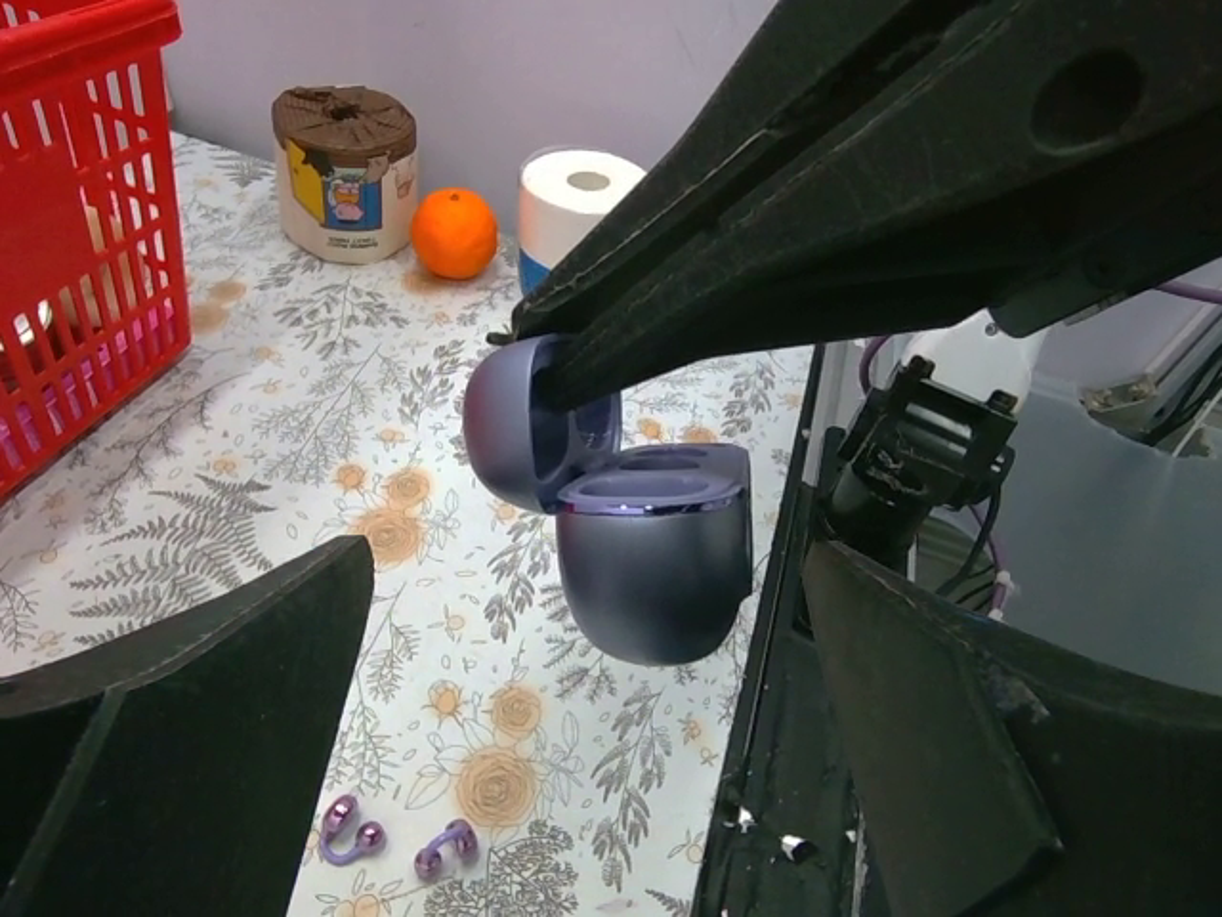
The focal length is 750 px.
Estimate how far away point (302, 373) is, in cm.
55.9
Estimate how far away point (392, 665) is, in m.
0.412
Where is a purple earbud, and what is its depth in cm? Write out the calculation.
Pixel: (461, 831)
Opposite edges: (416, 869), (473, 831)
Apparent span = √((473 − 416)² + (869 − 831)²) = 69 px
True span ≈ 2.9 cm
Distance from the camera = focal length × true span ÷ apparent span = 750 × 2.9 ÷ 69 = 31.5 cm
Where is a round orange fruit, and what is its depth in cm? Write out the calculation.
Pixel: (455, 220)
Opposite edges: (454, 188), (454, 279)
Apparent span = 279 − 188 = 91 px
True span ≈ 7.6 cm
Distance from the camera = focal length × true span ÷ apparent span = 750 × 7.6 ÷ 91 = 62.6 cm
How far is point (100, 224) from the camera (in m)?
0.427
